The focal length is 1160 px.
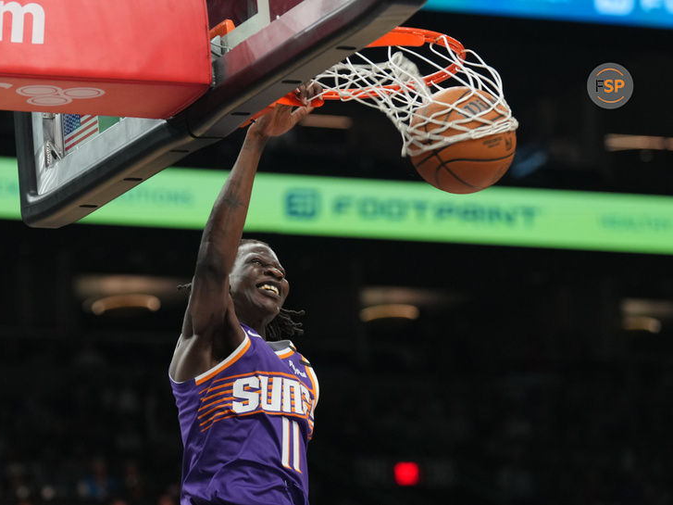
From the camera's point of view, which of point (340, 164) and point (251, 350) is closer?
point (251, 350)

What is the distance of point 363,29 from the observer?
288 centimetres

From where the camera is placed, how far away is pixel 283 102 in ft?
12.3

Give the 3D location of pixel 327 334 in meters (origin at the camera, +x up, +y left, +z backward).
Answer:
(-1.37, 0.15, -19.33)

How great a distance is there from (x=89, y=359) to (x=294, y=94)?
1256 cm

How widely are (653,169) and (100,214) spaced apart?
9.08 metres

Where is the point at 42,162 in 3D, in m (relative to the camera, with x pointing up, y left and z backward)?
(0.32, 1.04, -4.11)

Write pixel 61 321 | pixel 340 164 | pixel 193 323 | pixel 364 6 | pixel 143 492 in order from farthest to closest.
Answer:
pixel 61 321, pixel 340 164, pixel 143 492, pixel 193 323, pixel 364 6

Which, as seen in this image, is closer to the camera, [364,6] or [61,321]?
[364,6]

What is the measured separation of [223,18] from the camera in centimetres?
352

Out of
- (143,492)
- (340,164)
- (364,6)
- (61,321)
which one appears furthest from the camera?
(61,321)

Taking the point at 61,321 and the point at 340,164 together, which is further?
the point at 61,321

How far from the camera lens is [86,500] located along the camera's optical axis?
1133 cm

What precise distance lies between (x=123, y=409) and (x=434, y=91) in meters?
10.5

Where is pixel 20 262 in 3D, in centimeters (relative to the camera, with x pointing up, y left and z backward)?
(-17, 521, -1923)

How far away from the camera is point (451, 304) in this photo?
879 inches

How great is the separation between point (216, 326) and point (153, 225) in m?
9.20

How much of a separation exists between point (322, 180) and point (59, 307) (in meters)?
7.04

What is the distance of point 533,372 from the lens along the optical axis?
17.1m

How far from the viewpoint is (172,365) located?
417 cm

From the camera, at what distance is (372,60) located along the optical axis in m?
4.37

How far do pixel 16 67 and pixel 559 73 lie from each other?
14601 millimetres

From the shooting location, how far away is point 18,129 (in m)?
4.22
